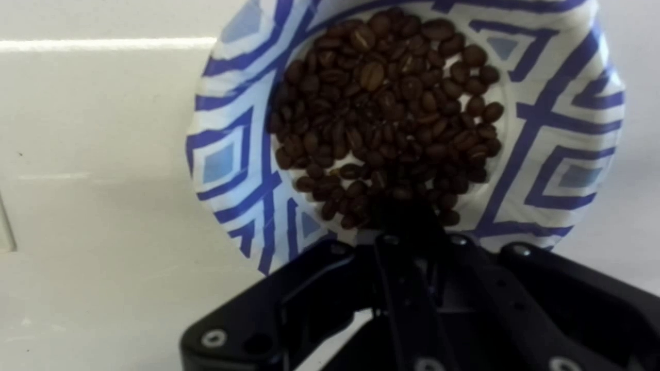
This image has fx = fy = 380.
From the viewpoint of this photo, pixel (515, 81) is 15 cm away.
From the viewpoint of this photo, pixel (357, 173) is 17 cm away.
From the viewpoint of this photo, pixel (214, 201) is 14 cm away.
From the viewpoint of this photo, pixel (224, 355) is 8 cm away.
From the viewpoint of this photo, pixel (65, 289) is 21 cm away.
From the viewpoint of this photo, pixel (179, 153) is 17 cm away.
